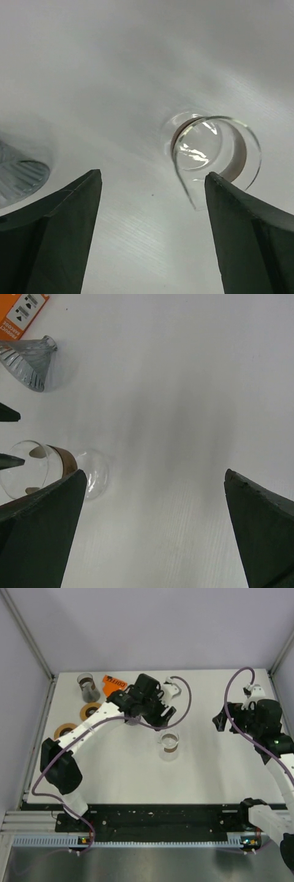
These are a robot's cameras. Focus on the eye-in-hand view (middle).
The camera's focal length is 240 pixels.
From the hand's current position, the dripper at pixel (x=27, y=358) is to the left.
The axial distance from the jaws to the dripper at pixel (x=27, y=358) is 32.7 centimetres.
